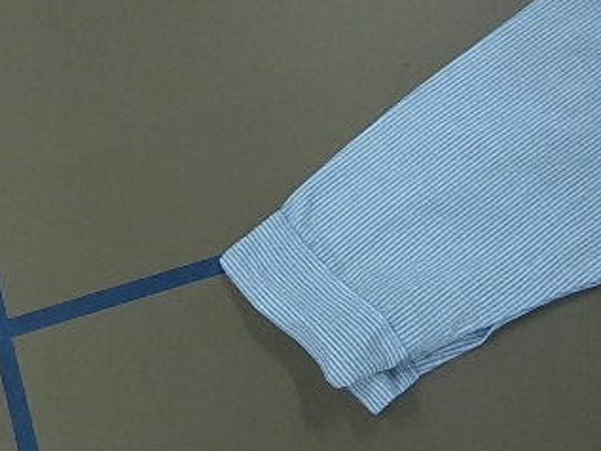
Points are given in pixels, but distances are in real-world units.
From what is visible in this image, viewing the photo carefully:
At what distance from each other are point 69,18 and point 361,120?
177 mm

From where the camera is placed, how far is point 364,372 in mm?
457

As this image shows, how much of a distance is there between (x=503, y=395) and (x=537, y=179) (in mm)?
120

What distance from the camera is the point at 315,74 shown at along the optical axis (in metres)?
0.50

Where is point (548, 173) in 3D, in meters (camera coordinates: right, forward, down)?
(0.139, 0.505, -0.030)

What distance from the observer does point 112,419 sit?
458 millimetres

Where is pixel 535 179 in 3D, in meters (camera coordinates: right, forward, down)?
(0.131, 0.503, -0.026)

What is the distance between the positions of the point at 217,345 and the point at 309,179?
104mm

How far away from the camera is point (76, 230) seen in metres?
0.47

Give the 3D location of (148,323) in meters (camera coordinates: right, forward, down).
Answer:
(-0.080, 0.468, 0.052)

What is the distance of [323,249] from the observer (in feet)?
1.58

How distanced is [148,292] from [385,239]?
0.13 meters

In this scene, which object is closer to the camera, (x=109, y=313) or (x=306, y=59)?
(x=109, y=313)

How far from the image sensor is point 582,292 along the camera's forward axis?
49.5 cm

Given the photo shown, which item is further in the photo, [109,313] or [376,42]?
[376,42]

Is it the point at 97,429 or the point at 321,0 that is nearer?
the point at 97,429

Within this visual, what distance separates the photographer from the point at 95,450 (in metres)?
0.46

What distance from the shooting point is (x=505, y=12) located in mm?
520

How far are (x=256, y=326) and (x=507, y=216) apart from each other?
151mm

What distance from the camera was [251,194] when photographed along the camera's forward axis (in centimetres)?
48.6

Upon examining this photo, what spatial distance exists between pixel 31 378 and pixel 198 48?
20.2cm
